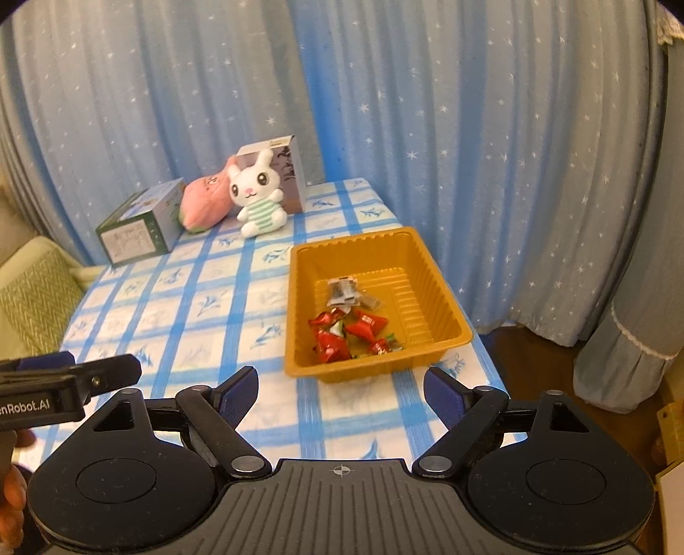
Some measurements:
Planning a pinch grasp: is the orange plastic tray narrower than the 140mm finger gap?
A. Yes
B. No
Answer: B
Roughly how far is the orange plastic tray at (393, 264) from the green box at (143, 228) in the actual scene?
A. 615mm
B. 438mm
C. 863mm
D. 312mm
Answer: A
If you measured from the camera, would the orange plastic tray or the green box at (143, 228) be closer?
A. the green box
B. the orange plastic tray
Answer: B
